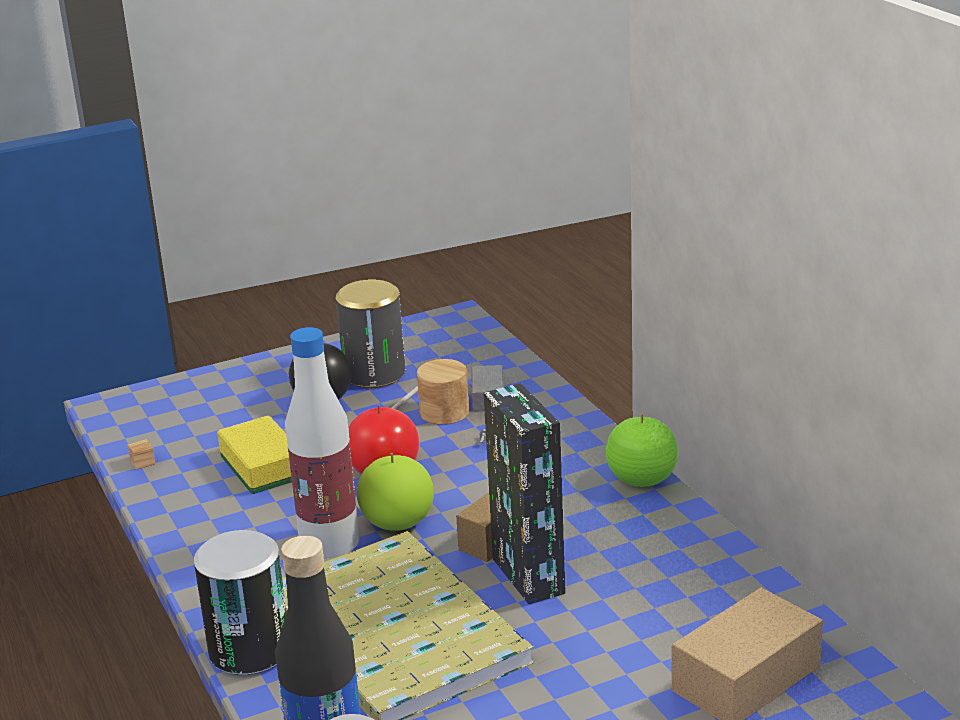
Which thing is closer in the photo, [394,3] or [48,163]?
[48,163]

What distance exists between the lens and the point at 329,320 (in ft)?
12.592

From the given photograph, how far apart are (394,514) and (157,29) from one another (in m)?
2.359

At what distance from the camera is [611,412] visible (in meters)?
3.379

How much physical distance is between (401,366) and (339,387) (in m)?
0.100

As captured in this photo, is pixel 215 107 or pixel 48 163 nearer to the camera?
pixel 48 163

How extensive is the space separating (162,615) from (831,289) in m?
1.489

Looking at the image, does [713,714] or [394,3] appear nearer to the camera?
[713,714]

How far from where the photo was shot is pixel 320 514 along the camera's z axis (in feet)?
5.172

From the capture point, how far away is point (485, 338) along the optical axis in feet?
6.592

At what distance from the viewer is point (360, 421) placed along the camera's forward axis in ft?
5.577

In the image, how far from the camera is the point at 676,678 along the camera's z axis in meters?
1.382

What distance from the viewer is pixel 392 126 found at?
398.7cm

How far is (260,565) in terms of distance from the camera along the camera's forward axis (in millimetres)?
1400

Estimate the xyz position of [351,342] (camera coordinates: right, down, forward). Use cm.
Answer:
(-14.9, -2.0, 188.3)

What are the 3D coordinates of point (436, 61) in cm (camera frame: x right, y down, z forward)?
(-10.6, -72.7, 395.7)

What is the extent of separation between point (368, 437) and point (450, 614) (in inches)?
10.68
